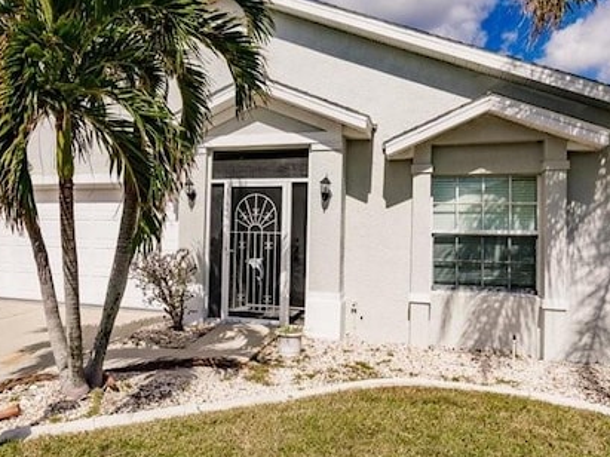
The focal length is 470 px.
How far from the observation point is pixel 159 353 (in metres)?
7.63

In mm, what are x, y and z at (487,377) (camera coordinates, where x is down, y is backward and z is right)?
(2187, -7228, 2688)

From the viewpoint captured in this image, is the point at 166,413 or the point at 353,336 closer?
the point at 166,413

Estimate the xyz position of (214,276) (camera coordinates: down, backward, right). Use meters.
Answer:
(0.98, -9.72, -1.88)

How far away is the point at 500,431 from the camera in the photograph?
5.29 meters

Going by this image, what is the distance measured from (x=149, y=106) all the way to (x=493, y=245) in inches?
255

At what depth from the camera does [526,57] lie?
8.15 metres

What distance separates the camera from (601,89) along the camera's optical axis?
771 cm

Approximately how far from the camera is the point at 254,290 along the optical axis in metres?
9.74

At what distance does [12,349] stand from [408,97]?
27.4 ft

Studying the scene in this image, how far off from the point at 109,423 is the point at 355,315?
5086 mm

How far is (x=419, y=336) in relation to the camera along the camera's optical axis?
8.72m

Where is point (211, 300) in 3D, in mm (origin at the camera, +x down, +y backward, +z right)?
(1466, -9750, -1942)

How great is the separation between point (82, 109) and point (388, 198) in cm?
598

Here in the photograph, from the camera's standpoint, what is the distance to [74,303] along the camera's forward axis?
546 cm

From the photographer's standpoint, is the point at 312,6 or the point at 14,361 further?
the point at 312,6

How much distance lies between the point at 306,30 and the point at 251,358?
264 inches

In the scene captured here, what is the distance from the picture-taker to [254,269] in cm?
963

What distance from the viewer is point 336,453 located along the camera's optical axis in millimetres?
4705

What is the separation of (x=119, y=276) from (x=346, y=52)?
644cm

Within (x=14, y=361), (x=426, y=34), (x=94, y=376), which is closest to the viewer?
(x=94, y=376)

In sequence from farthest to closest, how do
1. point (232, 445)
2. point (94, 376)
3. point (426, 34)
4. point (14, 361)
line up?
point (426, 34) > point (14, 361) > point (94, 376) > point (232, 445)

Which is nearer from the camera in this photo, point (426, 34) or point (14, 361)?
point (14, 361)
